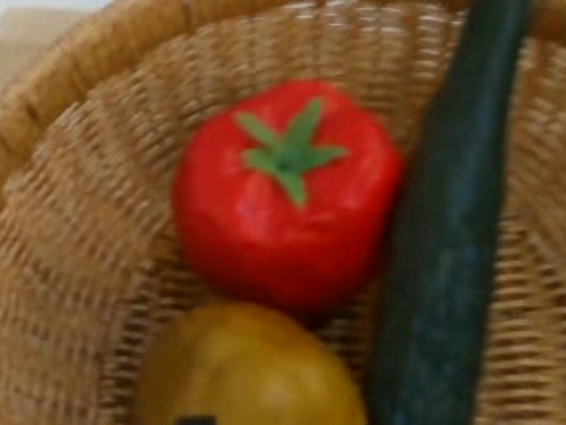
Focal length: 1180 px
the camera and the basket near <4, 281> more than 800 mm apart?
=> no
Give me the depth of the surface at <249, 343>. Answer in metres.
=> Its depth is about 0.337 m.
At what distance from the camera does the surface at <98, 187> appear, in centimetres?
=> 43.5 cm or so.
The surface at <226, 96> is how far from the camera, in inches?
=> 17.8 in.
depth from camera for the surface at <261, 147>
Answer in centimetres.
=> Roughly 38.0 cm.
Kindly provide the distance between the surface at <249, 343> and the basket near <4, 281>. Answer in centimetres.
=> roughly 10.5 cm
